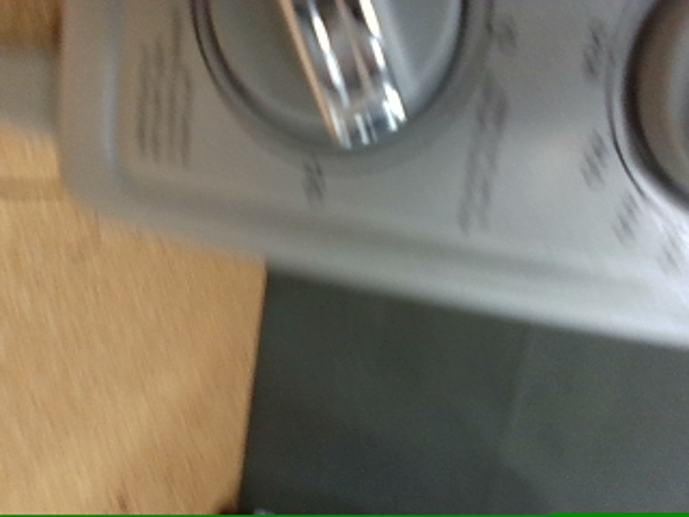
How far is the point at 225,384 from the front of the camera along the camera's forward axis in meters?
0.448

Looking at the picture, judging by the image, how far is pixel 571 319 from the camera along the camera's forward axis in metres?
0.105

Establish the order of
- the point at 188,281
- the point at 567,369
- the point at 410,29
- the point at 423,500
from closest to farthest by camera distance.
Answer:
1. the point at 410,29
2. the point at 188,281
3. the point at 567,369
4. the point at 423,500

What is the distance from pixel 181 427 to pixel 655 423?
0.307m

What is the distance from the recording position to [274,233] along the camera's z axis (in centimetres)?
10.5

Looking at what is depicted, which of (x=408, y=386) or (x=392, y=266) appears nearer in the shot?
(x=392, y=266)

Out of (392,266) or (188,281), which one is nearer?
(392,266)

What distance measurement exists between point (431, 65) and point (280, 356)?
0.427 metres

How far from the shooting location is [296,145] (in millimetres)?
101

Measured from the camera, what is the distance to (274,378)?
509 mm

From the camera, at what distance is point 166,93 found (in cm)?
10.2

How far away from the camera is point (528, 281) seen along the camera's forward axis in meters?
0.103

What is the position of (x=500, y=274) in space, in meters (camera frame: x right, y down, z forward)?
(0.023, 0.003, 0.103)

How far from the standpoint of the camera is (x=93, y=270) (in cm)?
26.1

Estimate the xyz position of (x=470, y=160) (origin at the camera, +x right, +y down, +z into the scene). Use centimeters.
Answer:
(1.7, -1.4, 9.9)

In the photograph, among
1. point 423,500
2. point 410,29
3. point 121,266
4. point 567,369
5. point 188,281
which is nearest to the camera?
point 410,29

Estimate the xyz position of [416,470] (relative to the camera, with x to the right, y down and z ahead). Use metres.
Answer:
(0.047, 0.162, 0.499)

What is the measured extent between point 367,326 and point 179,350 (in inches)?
6.25

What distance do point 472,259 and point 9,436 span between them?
0.649 feet

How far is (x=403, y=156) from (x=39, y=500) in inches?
9.09

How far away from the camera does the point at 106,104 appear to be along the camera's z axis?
10.4cm

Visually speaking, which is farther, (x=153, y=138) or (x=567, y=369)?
(x=567, y=369)

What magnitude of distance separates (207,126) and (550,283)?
0.058 metres
